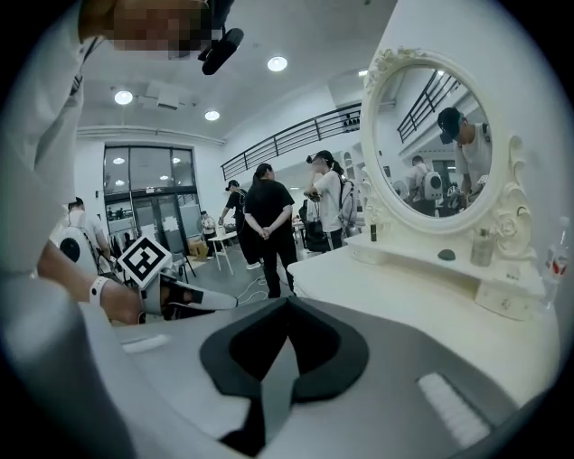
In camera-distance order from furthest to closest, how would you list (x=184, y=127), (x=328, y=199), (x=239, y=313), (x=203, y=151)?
(x=203, y=151) → (x=184, y=127) → (x=328, y=199) → (x=239, y=313)

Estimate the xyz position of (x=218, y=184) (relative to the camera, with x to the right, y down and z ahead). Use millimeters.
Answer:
(-2973, -1933, 5424)

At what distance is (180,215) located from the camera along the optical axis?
168.91 inches

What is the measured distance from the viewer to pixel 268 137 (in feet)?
13.717

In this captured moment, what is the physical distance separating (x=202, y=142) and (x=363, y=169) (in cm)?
669.9

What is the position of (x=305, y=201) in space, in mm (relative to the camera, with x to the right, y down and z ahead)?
(315, -481, 2350)

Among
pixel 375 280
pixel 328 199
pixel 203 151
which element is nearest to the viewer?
pixel 375 280

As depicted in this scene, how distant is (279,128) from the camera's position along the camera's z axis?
3.979m

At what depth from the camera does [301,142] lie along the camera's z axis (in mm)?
3815

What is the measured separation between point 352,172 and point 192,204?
545.3 centimetres

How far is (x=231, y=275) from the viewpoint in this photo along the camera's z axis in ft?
8.193

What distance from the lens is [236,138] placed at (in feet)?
16.115

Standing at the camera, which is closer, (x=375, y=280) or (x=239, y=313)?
(x=239, y=313)

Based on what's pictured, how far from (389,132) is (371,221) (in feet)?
1.340

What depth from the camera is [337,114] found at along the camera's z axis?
3120mm

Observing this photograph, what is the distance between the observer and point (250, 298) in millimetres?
1680

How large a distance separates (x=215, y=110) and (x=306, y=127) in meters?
3.292

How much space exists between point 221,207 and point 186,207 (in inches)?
55.09

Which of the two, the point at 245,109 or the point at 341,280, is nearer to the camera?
the point at 341,280

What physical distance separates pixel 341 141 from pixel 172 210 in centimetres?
592.9

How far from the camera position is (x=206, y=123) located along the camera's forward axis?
3983 mm

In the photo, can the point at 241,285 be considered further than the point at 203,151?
No

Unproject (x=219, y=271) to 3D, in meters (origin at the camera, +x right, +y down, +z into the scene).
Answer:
(-1.477, 0.918, 2.752)
